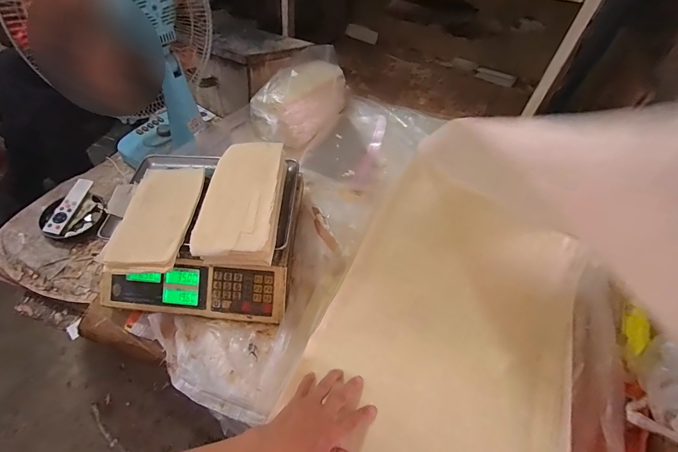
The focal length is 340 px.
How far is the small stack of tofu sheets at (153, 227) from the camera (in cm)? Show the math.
Edge pixels: (175, 168), (133, 272)
Real size ≈ 20.2 cm
Size in the image = √((175 − 133)² + (272 − 168)²) = 112 px
Depth = focal length × real size ÷ size in the image = 340 × 20.2 ÷ 112 = 61.3 cm
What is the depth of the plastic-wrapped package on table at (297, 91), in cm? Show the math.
Edge pixels: (256, 134), (335, 54)
Real size ≈ 30.2 cm
Size in the image = √((335 − 256)² + (134 − 54)²) = 112 px
Depth = focal length × real size ÷ size in the image = 340 × 30.2 ÷ 112 = 91.7 cm
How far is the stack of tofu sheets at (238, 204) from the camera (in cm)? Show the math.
Edge pixels: (238, 143), (238, 264)
Real size ≈ 21.0 cm
Size in the image = 264 − 143 = 121 px
Depth = focal length × real size ÷ size in the image = 340 × 21.0 ÷ 121 = 59.0 cm
